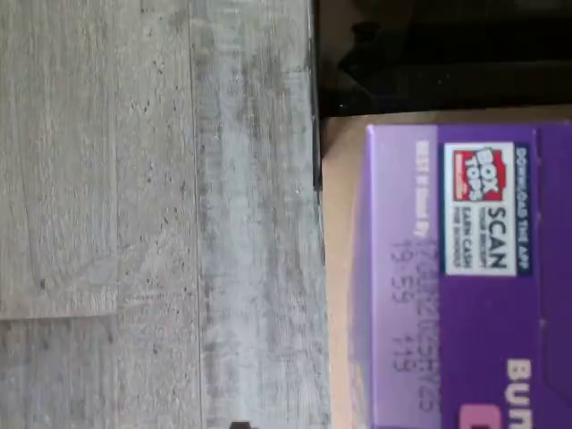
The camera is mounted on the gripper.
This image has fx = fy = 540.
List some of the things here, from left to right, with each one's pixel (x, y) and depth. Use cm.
1. brown cardboard sheet: [343, 138], 30.8 cm
2. purple cardboard box: [463, 271], 10.0 cm
3. glossy black object: [513, 57], 25.8 cm

